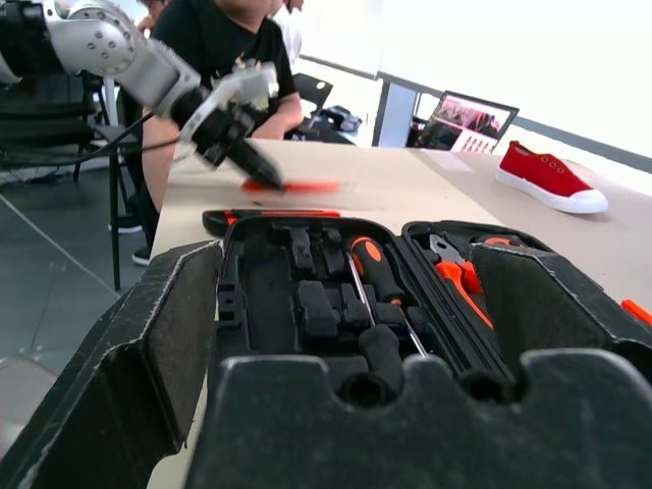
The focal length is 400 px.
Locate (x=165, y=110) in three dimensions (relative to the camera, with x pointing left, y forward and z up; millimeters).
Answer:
(151, 383, 129)

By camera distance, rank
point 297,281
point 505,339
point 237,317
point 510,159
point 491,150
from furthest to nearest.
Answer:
1. point 491,150
2. point 510,159
3. point 297,281
4. point 237,317
5. point 505,339

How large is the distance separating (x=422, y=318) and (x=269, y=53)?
3.260 feet

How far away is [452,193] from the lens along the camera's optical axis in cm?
60.0

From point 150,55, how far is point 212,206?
0.15 metres

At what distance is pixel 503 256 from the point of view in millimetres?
86

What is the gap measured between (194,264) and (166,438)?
0.105 ft

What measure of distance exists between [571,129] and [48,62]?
2.908ft

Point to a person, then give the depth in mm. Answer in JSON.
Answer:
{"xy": [223, 40], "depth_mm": 906}

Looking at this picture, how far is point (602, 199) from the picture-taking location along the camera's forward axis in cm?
54.3

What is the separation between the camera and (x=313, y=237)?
0.35m

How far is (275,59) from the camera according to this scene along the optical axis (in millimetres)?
1085

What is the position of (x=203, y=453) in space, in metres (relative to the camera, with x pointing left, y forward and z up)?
(0.012, 0.041, -0.022)

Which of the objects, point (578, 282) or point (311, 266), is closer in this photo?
point (578, 282)

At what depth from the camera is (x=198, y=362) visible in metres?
0.08

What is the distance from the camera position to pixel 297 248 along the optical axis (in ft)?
1.05

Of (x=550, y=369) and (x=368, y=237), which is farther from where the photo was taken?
(x=368, y=237)

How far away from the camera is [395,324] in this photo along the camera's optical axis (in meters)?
0.25
